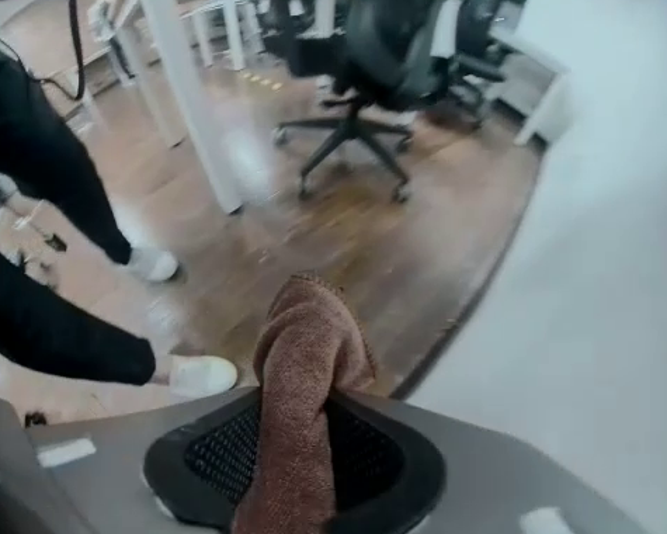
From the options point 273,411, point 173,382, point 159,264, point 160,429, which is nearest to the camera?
point 160,429

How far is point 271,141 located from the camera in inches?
36.64

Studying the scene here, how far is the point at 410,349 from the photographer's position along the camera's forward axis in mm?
573

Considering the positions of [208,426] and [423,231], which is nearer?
[208,426]

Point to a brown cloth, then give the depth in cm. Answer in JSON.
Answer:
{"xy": [304, 388], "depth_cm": 9.2}

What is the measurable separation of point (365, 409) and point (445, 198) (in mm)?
955

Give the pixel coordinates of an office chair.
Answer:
[386,37]

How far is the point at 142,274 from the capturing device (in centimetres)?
54.2

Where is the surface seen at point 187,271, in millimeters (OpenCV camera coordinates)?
(-487, 6, 611)

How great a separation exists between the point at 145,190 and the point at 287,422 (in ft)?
3.937

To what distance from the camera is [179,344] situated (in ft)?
1.654

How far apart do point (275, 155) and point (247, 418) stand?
100.8 centimetres

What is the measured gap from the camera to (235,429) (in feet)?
0.217

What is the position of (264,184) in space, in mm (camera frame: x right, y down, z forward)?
(-265, -332, 796)

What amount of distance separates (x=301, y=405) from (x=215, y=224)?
0.774m

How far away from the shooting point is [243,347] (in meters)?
0.528

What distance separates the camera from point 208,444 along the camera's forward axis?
0.165ft

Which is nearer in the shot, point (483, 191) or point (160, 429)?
point (160, 429)

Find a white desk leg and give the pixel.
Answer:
(186, 90)

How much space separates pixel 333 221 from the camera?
737 millimetres
